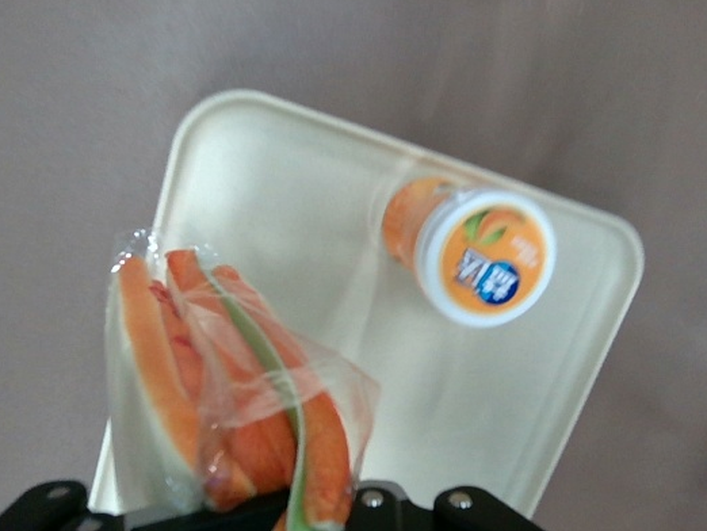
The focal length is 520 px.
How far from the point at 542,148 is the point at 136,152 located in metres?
0.209

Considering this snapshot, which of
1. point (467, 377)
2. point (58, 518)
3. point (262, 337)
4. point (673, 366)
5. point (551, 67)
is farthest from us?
point (673, 366)

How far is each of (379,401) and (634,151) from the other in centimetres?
20.4

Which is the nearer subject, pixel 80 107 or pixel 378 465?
pixel 80 107

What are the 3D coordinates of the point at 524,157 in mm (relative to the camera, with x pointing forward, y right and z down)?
(283, 93, -58)

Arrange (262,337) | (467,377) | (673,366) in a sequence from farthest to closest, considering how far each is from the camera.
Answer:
1. (673,366)
2. (467,377)
3. (262,337)

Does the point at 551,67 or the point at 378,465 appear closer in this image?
the point at 551,67

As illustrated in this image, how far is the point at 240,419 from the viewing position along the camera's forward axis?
0.118 metres

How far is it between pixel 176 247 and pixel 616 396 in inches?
11.30

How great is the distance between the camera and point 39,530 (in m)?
0.091

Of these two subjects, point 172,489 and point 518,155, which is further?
point 518,155

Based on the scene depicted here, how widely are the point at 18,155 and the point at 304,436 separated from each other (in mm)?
206

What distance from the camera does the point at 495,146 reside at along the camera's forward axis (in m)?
0.278

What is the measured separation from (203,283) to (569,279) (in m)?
0.229

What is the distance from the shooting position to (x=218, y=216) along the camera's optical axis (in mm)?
260

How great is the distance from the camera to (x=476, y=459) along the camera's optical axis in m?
0.328

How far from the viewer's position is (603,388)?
33.2 cm

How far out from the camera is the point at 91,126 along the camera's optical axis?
240mm

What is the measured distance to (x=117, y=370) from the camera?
13.3cm

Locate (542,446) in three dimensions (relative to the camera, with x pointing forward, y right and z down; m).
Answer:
(0.333, 0.122, 0.117)

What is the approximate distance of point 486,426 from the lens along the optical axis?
1.060 ft

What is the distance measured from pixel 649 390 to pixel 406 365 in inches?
6.77

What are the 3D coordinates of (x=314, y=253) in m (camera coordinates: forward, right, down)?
(0.274, -0.020, -0.006)
